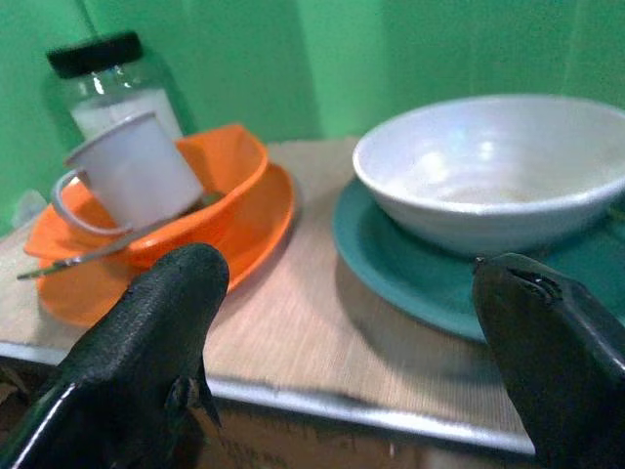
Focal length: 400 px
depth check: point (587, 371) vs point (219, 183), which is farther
Looking at point (587, 371) and point (219, 183), the one further back is point (219, 183).
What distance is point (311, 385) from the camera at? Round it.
Point (311, 385) has a depth from the camera of 0.20 metres.
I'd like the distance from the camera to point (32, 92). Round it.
The distance from the camera to point (32, 92) is 0.42 metres.
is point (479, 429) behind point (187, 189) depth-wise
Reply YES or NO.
NO
